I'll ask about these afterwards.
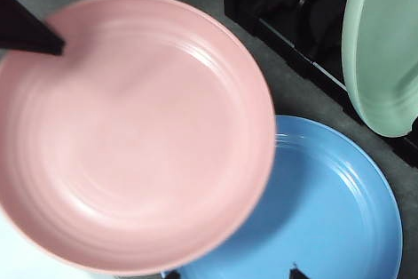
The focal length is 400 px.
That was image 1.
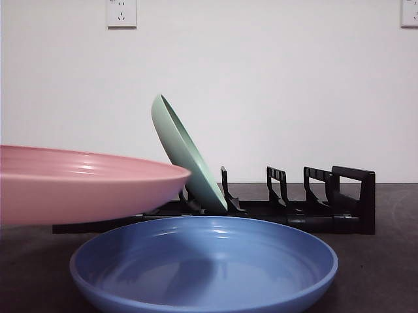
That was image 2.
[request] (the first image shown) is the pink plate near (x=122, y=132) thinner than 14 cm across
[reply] no
